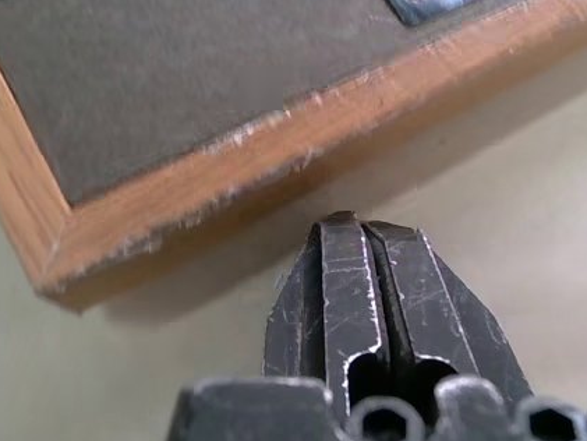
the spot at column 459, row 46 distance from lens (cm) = 10.0
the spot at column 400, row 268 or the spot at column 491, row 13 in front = spot at column 400, row 268
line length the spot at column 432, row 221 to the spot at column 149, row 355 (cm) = 6.2
